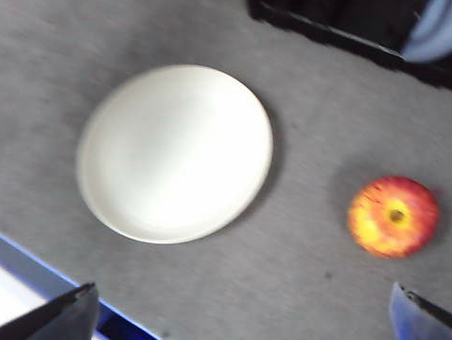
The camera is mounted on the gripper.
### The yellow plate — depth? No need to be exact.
18 inches.

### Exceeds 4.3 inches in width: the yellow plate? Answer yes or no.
Yes.

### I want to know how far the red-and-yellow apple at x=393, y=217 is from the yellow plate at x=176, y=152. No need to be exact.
9 inches.

